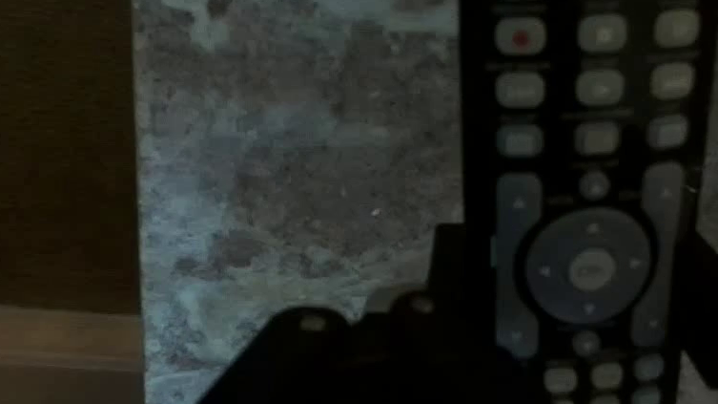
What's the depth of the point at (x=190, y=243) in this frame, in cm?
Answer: 21.3
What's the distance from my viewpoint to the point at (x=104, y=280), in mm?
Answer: 898
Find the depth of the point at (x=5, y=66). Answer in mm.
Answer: 778
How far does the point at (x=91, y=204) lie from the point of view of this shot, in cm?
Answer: 85.1
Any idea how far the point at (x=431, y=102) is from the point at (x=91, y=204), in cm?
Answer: 73.8
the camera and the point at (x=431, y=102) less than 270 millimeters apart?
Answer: Yes.
